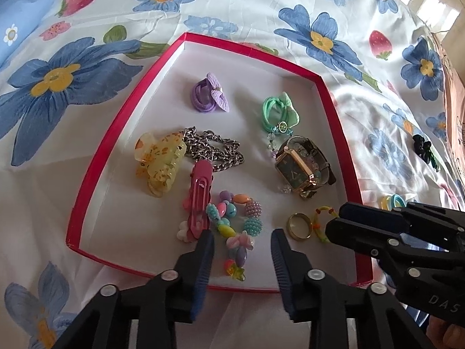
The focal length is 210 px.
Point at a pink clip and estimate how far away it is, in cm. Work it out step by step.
Position in the image: (197, 201)
Edges: (185, 199), (209, 201)
Size in pixels = √((209 - 185)² + (201 - 199)²) = 24 px
Actual size ≈ 1.7 cm
Depth = focal length · actual size / size in pixels = 210 · 1.7 / 24 = 14.9 cm
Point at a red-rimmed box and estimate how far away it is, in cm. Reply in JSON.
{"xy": [110, 212], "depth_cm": 12.6}
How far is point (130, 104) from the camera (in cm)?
15.0
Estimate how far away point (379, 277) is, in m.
0.15
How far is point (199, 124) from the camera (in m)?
0.19
